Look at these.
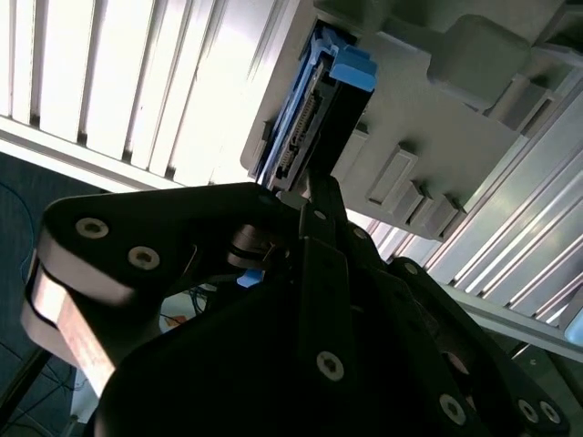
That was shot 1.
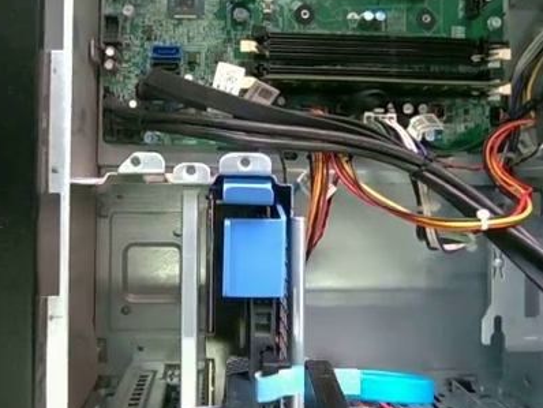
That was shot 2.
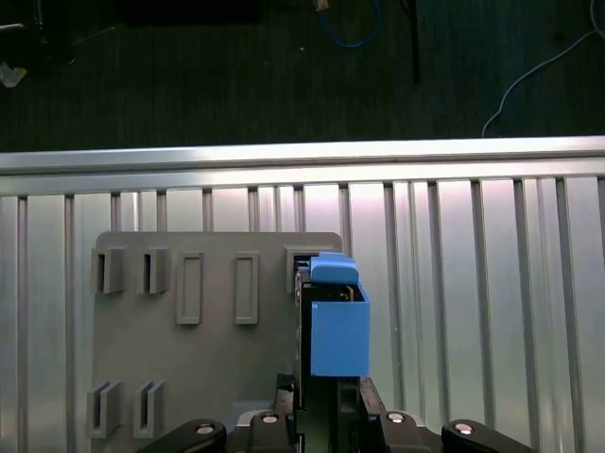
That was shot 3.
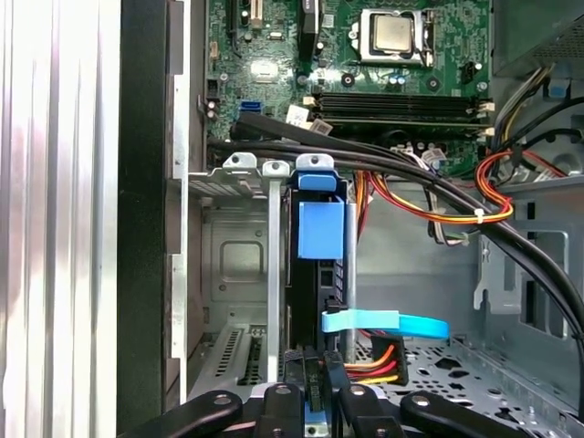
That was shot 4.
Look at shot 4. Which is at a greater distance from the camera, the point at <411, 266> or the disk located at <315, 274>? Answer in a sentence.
Of the point at <411, 266> and the disk located at <315, 274>, the more remote from the camera is the point at <411, 266>.
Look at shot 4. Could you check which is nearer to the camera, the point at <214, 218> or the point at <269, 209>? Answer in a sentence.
Of the point at <269, 209> and the point at <214, 218>, the one nearer the lens is the point at <269, 209>.
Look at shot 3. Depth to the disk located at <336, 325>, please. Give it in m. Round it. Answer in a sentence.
The disk located at <336, 325> has a depth from the camera of 0.12 meters.
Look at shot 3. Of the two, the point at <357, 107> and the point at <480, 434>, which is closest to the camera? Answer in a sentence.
Between the point at <480, 434> and the point at <357, 107>, the nearer to the camera turns out to be the point at <480, 434>.
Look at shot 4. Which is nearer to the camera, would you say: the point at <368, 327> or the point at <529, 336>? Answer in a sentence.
From the camera's viewpoint, the closer of the point at <368, 327> and the point at <529, 336> is the point at <368, 327>.
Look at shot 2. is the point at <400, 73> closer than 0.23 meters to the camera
no
